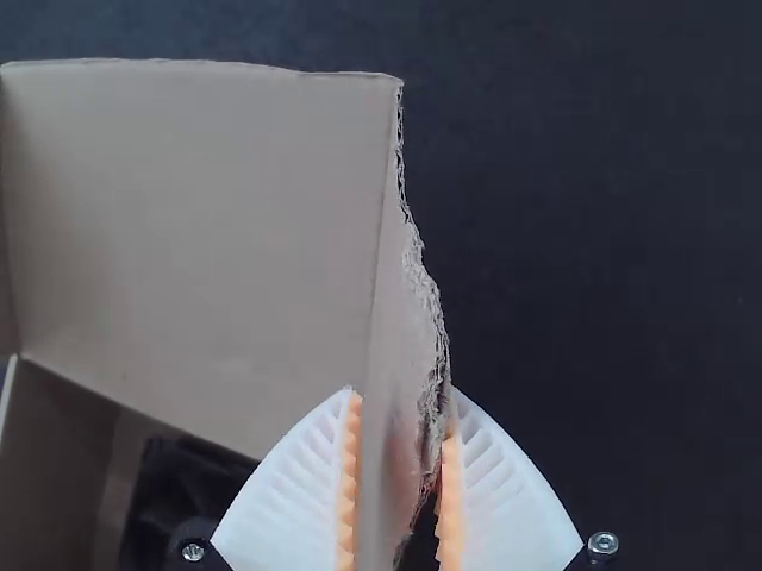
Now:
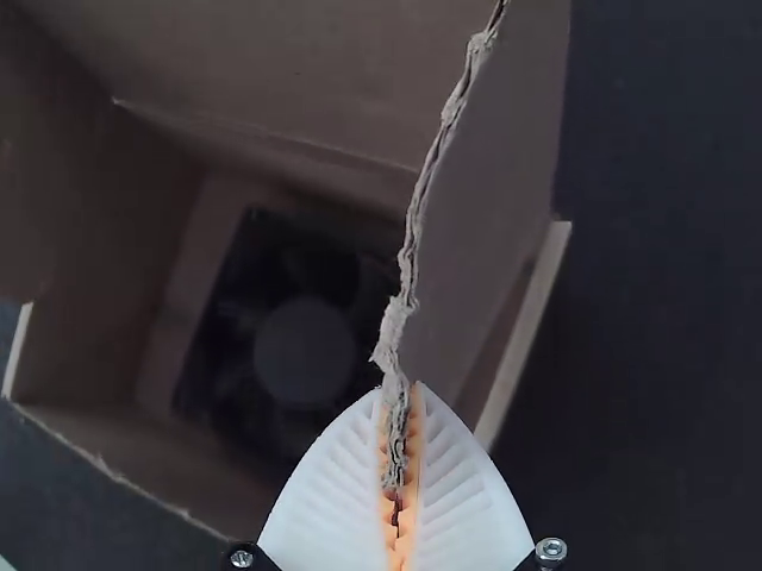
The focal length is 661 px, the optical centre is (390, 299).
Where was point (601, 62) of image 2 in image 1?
[466, 255]
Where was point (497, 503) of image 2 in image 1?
on the gripper
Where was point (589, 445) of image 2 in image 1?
out of view
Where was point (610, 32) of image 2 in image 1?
[475, 222]
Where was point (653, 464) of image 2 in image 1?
out of view
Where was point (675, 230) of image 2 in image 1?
[545, 410]
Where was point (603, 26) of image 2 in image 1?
[467, 217]
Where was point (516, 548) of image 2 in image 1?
on the gripper
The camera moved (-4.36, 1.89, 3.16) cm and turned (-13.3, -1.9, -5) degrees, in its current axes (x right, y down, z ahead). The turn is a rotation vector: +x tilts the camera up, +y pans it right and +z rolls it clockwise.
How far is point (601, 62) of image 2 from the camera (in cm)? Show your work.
Same point in image 1: (466, 255)
Lens distortion: too large to triangulate
Estimated depth: about 26.1 cm
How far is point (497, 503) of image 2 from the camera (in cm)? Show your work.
Same point in image 1: it moves with the camera, so can't triangulate
Estimated depth: about 11.0 cm
